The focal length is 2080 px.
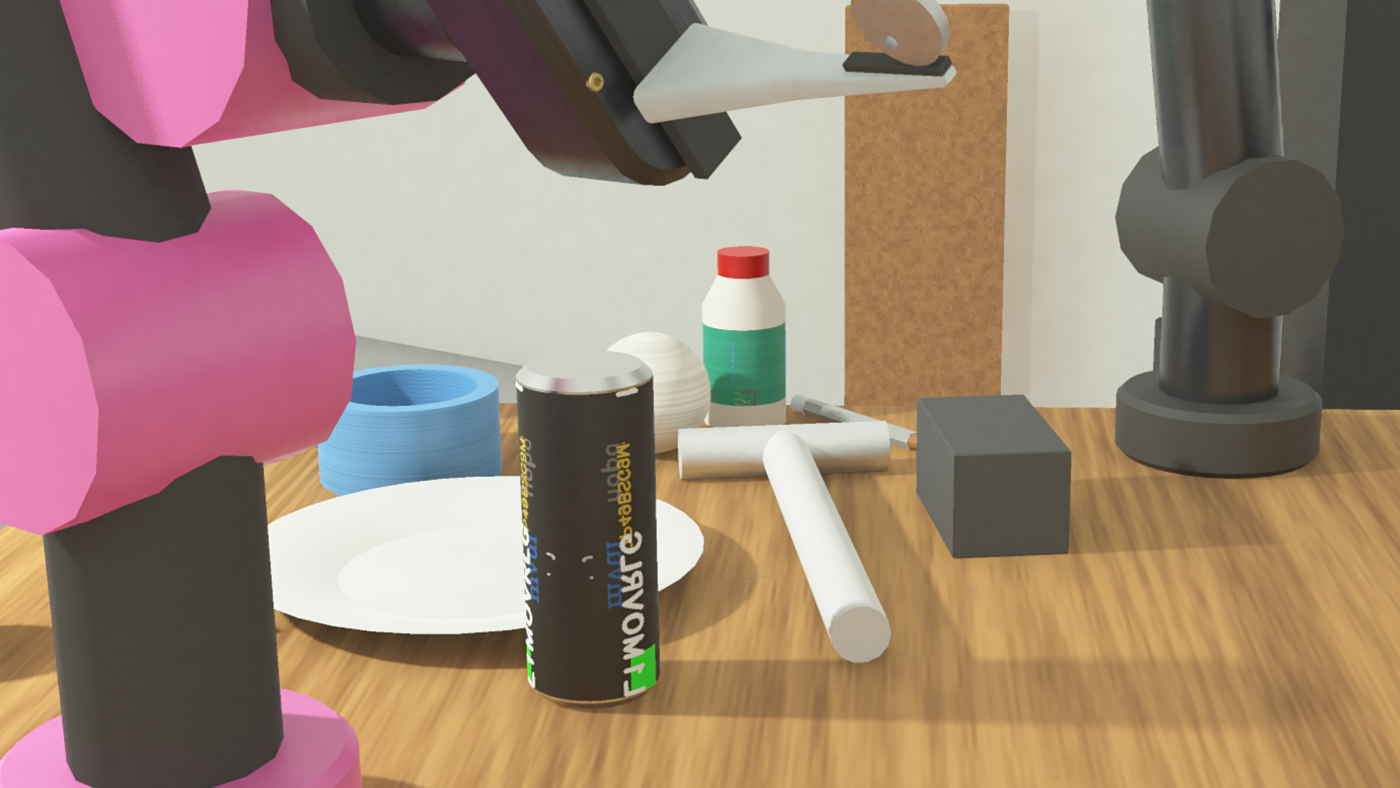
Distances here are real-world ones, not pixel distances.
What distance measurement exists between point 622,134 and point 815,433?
1.846 feet

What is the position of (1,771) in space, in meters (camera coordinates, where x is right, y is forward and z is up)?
(-0.232, 0.691, -0.125)

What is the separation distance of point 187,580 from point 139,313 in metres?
0.091

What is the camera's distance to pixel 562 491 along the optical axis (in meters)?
0.792

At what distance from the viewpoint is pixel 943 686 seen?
2.734ft

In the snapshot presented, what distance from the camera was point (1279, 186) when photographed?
1056 mm

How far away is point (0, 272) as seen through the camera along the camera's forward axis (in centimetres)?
61.9

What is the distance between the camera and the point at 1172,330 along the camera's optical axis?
1107mm

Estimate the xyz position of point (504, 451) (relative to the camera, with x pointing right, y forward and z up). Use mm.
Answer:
(-109, 1159, -32)

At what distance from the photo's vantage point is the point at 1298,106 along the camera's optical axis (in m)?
2.357

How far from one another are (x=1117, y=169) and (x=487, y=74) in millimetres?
3571

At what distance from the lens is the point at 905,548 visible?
0.993 meters

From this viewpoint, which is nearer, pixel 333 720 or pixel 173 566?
pixel 173 566

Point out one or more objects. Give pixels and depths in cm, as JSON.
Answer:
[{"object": "hammer", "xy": [808, 509], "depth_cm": 97.4}, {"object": "block", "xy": [993, 476], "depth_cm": 96.8}]

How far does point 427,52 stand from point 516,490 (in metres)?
0.490

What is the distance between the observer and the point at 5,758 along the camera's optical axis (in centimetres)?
70.1

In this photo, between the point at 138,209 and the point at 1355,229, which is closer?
the point at 138,209

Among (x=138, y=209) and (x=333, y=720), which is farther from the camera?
(x=333, y=720)
